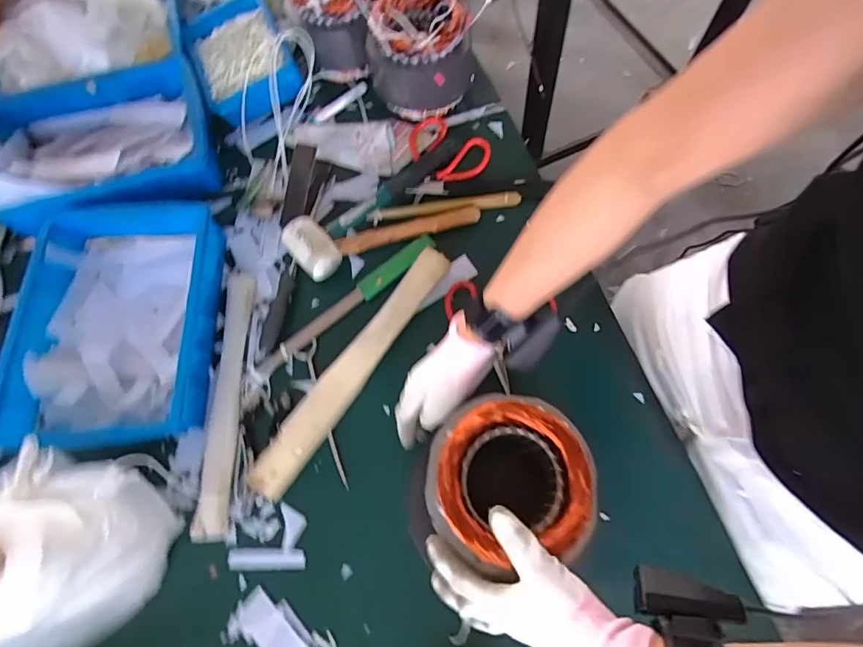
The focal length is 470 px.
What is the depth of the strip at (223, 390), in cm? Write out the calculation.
Edges: (240, 273), (207, 543)
Real size ≈ 32.3 cm
Size in the image = √((240 - 207)² + (543 - 273)²) = 272 px
Depth = focal length × real size / size in the image = 470 × 32.3 / 272 = 55.8 cm
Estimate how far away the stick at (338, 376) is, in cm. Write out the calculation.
Edges: (440, 252), (256, 495)
Real size ≈ 36.5 cm
Size in the image = √((440 - 256)² + (495 - 252)²) = 305 px
Depth = focal length × real size / size in the image = 470 × 36.5 / 305 = 56.2 cm
